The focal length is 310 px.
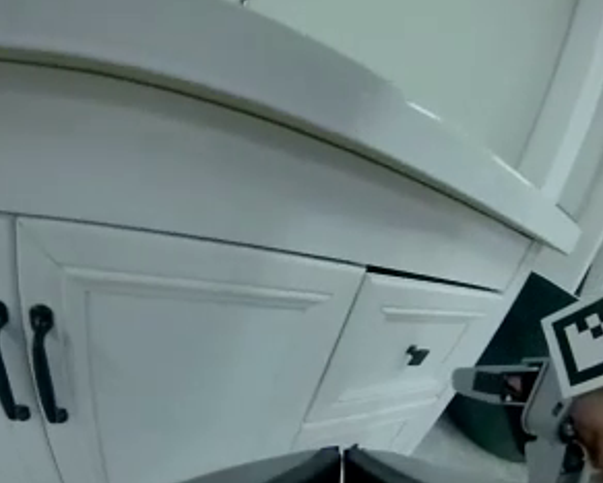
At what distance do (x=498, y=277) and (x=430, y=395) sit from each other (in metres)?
0.246

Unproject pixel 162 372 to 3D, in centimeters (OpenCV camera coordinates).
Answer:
(-13.1, 11.6, 26.2)

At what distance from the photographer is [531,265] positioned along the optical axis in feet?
1.431

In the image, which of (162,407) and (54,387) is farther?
(162,407)

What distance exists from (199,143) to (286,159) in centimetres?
6.2

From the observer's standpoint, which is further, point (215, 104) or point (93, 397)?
point (93, 397)

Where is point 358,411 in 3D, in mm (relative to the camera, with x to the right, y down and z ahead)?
(81, 250, 408)

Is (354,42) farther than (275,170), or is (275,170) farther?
(354,42)

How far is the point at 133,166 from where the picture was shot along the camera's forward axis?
19.5cm

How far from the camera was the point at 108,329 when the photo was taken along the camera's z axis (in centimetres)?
22.8

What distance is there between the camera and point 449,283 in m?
0.380

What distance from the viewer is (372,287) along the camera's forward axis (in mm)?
316

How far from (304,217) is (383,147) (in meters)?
0.084

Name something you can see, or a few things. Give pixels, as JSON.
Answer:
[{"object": "double doors", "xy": [29, 366]}]

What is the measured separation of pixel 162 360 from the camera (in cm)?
25.8

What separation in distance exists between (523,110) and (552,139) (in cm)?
19.1

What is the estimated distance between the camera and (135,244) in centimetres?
21.5

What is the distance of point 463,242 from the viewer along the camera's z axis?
34.8 centimetres
